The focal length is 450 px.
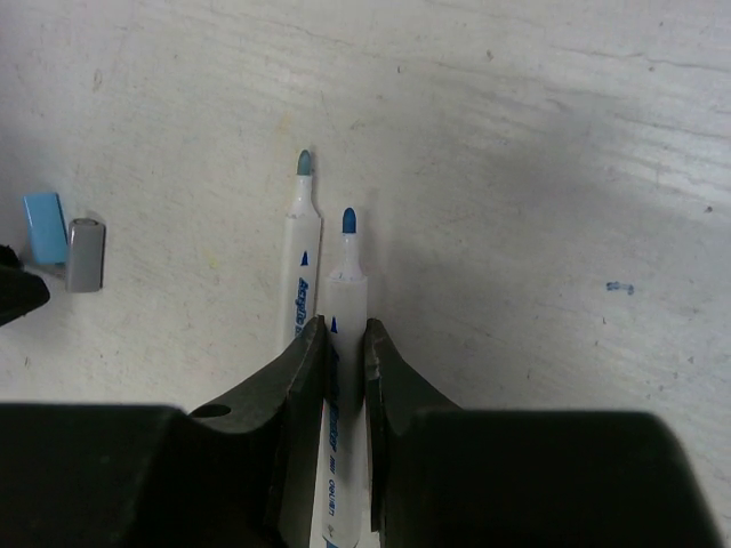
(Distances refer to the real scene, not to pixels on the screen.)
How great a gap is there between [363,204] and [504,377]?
6.9 cm

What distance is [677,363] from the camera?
4.69 inches

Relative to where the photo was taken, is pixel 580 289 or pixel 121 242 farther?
pixel 121 242

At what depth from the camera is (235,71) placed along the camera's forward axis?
0.148 meters

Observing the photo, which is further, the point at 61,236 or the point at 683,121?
the point at 61,236

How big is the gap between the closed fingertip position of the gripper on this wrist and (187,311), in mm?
72

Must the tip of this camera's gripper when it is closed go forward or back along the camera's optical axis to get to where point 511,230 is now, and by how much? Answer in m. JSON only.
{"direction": "back", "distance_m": 0.022}

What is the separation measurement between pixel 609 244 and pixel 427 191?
5.2 cm

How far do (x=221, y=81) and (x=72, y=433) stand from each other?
0.144m

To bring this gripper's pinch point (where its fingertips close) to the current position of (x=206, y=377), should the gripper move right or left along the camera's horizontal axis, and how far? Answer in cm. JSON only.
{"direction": "left", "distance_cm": 6.0}

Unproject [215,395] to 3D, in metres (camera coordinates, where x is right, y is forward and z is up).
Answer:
(-0.062, 0.185, -0.048)

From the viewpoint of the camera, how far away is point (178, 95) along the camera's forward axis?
0.158m

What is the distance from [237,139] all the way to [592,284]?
12.2 cm

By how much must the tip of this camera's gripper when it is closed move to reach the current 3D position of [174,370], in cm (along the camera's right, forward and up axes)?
(-7.6, 4.1, -2.2)

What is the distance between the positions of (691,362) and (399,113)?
0.346 ft

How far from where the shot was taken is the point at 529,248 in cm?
12.6

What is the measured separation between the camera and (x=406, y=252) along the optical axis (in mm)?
140

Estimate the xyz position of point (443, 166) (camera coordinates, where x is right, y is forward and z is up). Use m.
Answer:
(0.023, 0.130, 0.033)

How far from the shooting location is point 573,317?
0.414ft

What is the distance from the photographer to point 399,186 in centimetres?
13.6

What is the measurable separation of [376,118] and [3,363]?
24.2cm

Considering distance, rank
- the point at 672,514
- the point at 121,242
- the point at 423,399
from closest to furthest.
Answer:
the point at 672,514, the point at 423,399, the point at 121,242

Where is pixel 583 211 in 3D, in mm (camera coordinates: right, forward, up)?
(58, 119, 19)

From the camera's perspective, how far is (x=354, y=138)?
0.138 m

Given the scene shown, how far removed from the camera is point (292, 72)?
140 millimetres

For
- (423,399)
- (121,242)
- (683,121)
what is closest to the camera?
(423,399)

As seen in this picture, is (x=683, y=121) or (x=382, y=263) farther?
(x=382, y=263)
